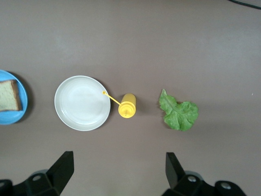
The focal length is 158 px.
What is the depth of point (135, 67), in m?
0.545
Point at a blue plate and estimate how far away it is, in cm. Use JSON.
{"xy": [16, 114], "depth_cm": 57.7}
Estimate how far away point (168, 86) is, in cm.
55.4
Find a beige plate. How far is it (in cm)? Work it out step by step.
Location: (82, 103)
Endpoints: (70, 77), (93, 129)
Apparent size = √((93 − 70)² + (129 − 77)²) = 57 px
Actual size ≈ 20.0 cm
Distance = focal length × actual size ÷ apparent size = 158 × 20.0 ÷ 57 = 55.4 cm
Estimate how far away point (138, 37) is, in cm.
52.6
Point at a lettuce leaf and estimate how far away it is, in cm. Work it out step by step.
Location: (179, 114)
Endpoints: (159, 104), (194, 121)
Apparent size = √((194 − 159)² + (121 − 104)²) = 39 px
Actual size ≈ 14.1 cm
Distance = focal length × actual size ÷ apparent size = 158 × 14.1 ÷ 39 = 57.1 cm
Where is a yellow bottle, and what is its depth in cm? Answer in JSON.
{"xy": [127, 105], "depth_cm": 42.2}
